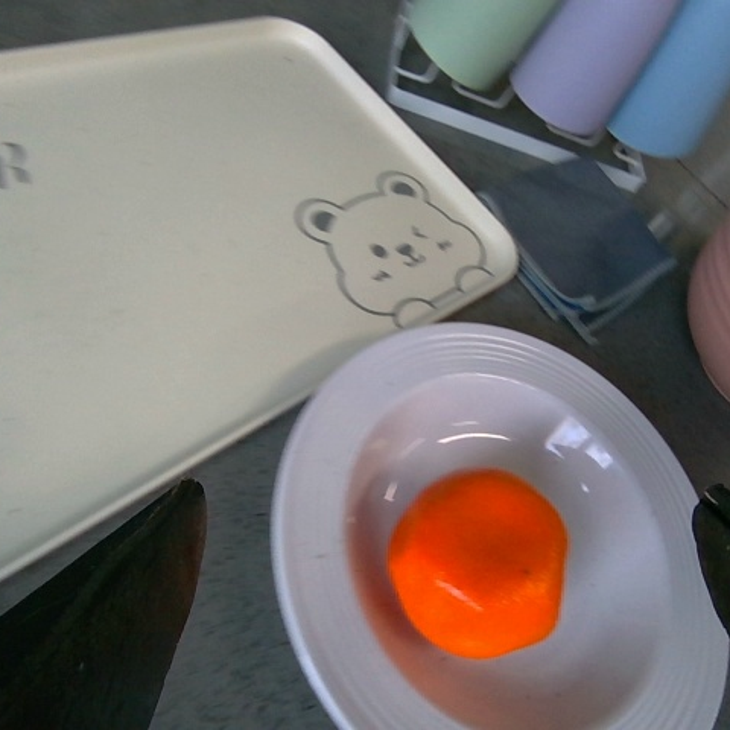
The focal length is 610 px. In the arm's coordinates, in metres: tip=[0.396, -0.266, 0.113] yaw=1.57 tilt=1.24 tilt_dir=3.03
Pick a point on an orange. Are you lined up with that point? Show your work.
Orange: at (476, 551)
Spot straight below the gripper: (262, 709)
Gap right in the picture ~ 0.065 m
Gap up in the picture ~ 0.048 m
Picture right, in the arm's axes = (cos(yaw), sin(yaw)) = (cos(1.57), sin(1.57)) = (0.001, 1.000)
Picture up, in the arm's axes = (-sin(yaw), cos(yaw)) = (-1.000, 0.001)
Move = gap right * picture right + gap up * picture up = 0.065 * (0.001, 1.000) + 0.048 * (-1.000, 0.001) = (-0.048, 0.065) m
New position = tip + move = (0.396, -0.266) + (-0.048, 0.065) = (0.348, -0.201) m
Length of the move = sqrt((-0.048)**2 + 0.065**2) = 0.081 m
Lined up (within 0.02 m)? 0.081 >= 0.02, so no
